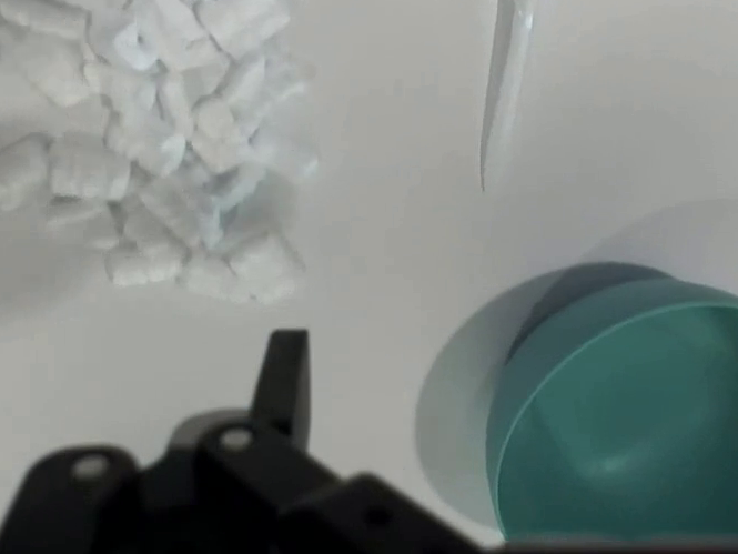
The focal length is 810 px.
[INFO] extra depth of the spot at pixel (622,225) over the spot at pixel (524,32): 6 centimeters
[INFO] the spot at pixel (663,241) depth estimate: 42 centimeters
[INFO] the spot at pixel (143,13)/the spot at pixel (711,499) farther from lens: the spot at pixel (711,499)
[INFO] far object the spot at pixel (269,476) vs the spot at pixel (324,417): the spot at pixel (324,417)
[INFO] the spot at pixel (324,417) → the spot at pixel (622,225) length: 18 centimeters
